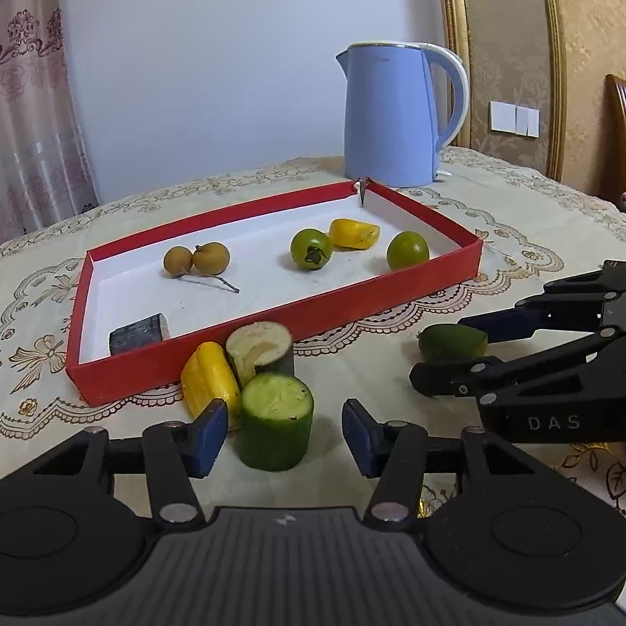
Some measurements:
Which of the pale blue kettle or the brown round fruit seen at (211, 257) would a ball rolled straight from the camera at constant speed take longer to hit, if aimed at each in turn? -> The pale blue kettle
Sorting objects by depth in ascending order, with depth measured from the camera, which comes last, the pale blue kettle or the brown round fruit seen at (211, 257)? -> The pale blue kettle
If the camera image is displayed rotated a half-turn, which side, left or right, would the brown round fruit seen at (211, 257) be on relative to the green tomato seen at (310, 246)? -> Right
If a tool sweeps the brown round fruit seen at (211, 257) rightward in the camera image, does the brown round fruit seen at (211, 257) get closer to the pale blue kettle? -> Yes
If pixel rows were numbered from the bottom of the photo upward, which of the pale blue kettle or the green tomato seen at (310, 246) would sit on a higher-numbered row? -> The pale blue kettle
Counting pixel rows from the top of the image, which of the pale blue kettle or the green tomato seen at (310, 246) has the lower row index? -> The pale blue kettle
